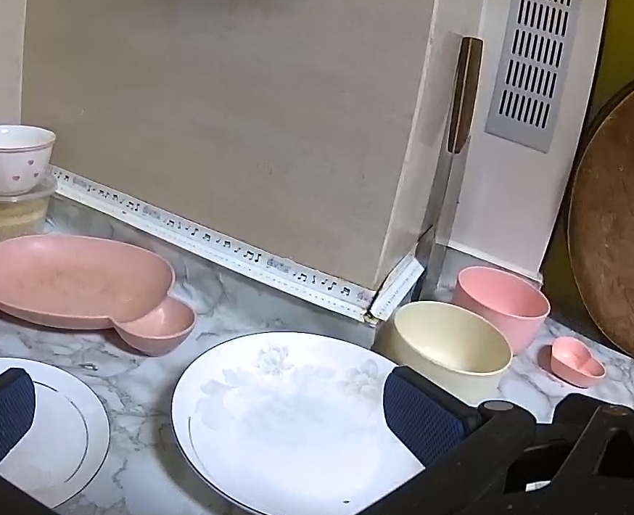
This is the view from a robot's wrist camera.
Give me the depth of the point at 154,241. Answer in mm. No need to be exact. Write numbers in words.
Five hundred thirty millimetres
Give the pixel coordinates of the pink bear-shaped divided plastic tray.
64,282
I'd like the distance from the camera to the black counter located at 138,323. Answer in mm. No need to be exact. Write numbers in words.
Black counter not visible
